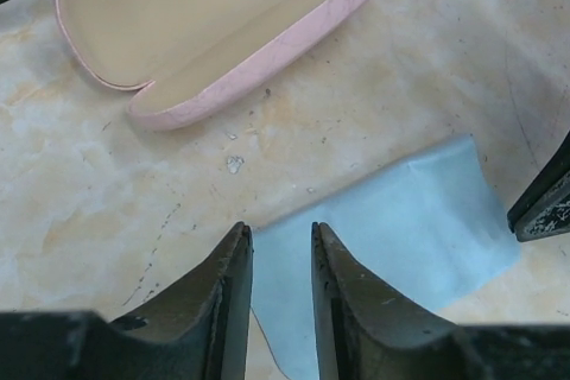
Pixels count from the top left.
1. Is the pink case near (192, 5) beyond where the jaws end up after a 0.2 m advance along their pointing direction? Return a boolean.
False
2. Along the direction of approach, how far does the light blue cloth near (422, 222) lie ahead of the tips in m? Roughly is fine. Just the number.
0.05
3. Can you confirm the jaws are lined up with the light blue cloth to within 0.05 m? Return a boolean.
False
